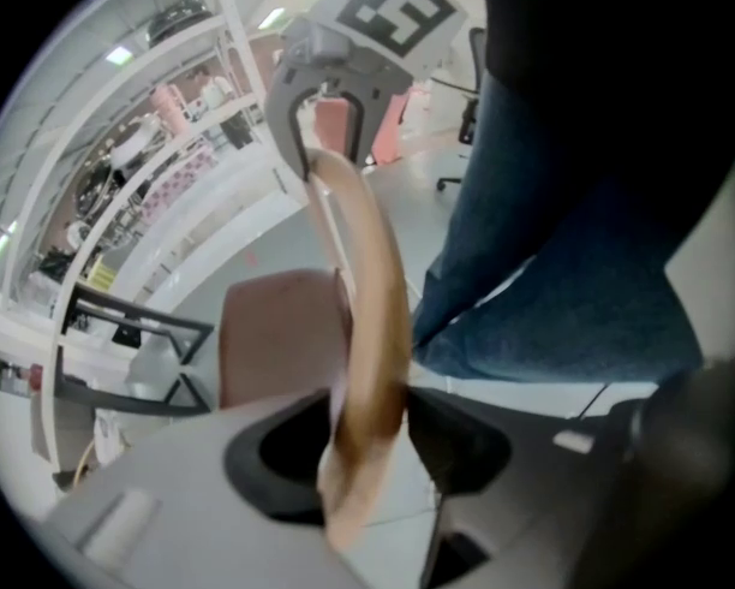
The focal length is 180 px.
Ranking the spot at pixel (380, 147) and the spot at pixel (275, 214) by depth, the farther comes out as the spot at pixel (275, 214).
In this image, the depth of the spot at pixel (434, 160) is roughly 1.223 m.
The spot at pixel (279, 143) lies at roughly 0.125 m from the camera.
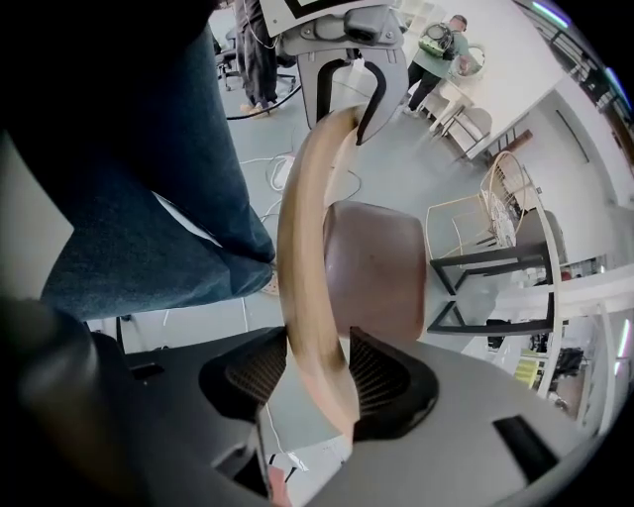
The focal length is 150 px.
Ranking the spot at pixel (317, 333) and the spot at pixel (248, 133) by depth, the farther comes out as the spot at pixel (248, 133).
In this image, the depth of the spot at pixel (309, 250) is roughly 0.081 m.
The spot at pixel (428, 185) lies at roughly 1.095 m from the camera.
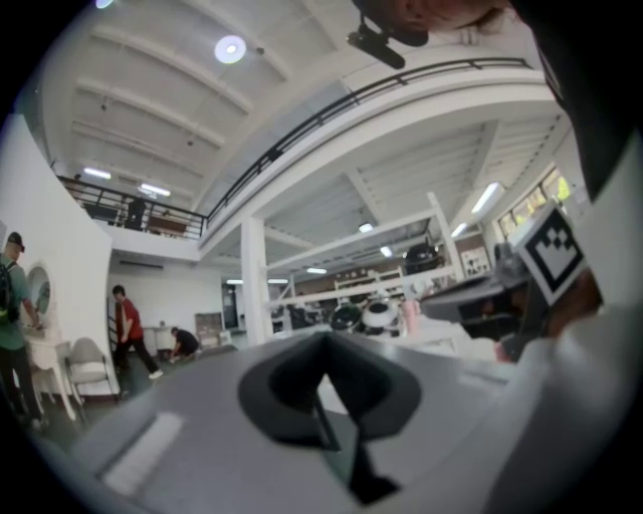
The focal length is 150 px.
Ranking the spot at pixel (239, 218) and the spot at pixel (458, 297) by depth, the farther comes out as the spot at pixel (239, 218).
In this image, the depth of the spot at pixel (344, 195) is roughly 2.260 m.
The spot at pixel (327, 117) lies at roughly 1.682 m from the camera.
